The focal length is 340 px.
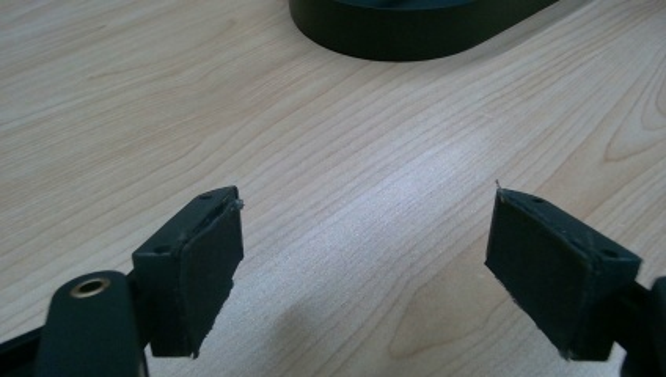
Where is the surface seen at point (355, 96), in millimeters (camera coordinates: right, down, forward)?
(13, -49, 183)

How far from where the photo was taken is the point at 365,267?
0.421 ft

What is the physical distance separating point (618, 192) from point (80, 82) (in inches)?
11.22

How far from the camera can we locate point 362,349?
11.2 centimetres

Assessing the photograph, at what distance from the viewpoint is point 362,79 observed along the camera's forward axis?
0.191m

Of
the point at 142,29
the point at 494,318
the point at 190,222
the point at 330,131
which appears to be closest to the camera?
the point at 190,222

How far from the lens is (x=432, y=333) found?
0.373 ft

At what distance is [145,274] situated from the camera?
0.065 meters

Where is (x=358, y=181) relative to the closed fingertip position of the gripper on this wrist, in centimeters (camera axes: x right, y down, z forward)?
(0.1, -1.0, 3.9)

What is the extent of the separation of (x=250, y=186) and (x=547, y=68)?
173mm

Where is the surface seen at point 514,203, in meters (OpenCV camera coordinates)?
(0.044, 0.004, 0.081)

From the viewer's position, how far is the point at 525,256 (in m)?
0.078

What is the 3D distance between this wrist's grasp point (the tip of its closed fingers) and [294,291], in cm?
4.1

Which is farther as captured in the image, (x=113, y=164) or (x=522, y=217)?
(x=113, y=164)

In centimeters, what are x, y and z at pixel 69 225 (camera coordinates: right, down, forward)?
(-11.3, 1.6, 14.6)

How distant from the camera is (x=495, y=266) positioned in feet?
0.294

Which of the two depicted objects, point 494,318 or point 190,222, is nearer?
point 190,222

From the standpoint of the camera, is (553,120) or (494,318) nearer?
(494,318)

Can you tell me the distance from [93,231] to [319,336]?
10.6 cm

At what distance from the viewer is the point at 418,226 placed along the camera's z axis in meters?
0.137

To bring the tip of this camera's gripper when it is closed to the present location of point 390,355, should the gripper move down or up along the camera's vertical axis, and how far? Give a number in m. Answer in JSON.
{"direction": "down", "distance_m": 0.048}

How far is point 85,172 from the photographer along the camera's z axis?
0.163 meters

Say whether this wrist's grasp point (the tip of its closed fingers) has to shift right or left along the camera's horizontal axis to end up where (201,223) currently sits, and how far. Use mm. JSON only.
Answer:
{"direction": "left", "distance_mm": 40}

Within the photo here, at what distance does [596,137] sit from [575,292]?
128mm

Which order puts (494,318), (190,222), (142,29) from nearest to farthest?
(190,222), (494,318), (142,29)

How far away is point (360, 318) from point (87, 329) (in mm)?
84

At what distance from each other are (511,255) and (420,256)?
0.159ft
